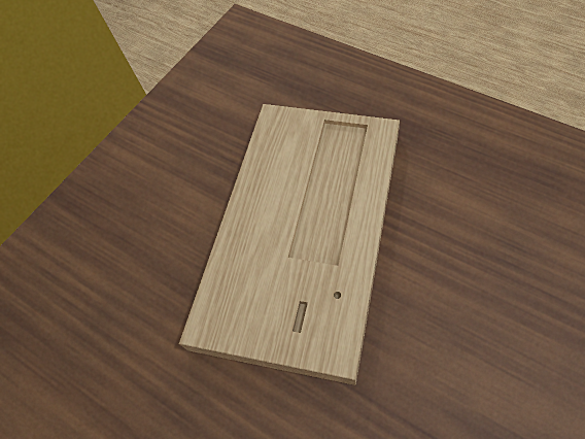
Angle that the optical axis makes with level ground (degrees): 61
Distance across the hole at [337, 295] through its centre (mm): 5
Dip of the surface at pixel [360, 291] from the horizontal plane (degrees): 0
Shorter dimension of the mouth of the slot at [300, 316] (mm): 6
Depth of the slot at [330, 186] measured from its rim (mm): 5
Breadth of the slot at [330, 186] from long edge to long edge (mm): 37
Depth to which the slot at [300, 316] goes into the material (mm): 6
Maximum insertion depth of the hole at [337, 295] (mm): 6
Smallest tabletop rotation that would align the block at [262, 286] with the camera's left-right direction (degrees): 76
